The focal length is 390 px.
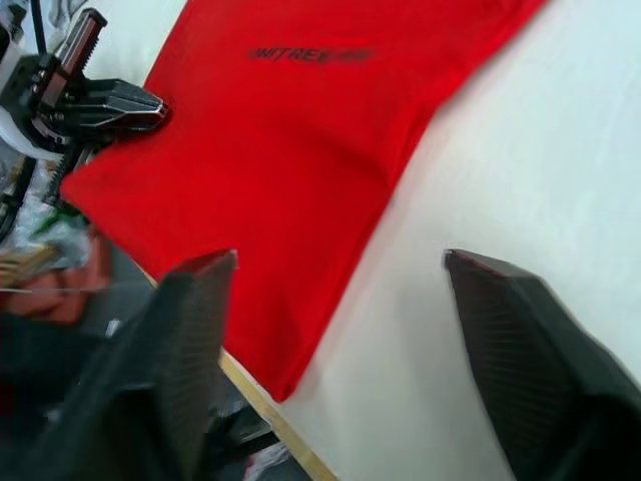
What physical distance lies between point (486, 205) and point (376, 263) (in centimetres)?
4.0

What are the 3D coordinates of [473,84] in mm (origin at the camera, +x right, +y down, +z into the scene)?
(52, -53, 134)

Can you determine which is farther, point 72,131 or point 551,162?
point 72,131

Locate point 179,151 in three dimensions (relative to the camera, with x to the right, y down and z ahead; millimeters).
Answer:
(-78, -47, 211)

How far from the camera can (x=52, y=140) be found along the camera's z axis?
0.777 ft

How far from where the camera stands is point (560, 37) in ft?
0.409

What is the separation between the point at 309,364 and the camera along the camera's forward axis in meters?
0.137

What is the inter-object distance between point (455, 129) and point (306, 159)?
58 mm

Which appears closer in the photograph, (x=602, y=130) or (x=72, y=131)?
(x=602, y=130)

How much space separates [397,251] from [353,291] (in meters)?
0.021

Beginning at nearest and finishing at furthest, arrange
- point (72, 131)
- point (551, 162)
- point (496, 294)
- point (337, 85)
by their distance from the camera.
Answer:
point (496, 294), point (551, 162), point (337, 85), point (72, 131)

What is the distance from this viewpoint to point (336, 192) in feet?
0.490

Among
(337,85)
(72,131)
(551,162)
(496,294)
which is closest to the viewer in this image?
(496,294)

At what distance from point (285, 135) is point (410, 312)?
0.093 metres

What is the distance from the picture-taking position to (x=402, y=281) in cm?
12.7

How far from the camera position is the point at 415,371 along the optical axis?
0.369ft

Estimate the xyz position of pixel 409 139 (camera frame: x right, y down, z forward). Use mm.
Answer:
(31, -36, 142)

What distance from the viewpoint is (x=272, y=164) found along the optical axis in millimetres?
169

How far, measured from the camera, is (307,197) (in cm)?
15.4

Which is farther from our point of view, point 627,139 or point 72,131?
point 72,131

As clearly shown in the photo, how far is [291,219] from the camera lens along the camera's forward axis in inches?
6.05

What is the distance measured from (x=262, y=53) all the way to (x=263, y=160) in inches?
2.59

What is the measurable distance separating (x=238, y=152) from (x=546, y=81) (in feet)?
0.417
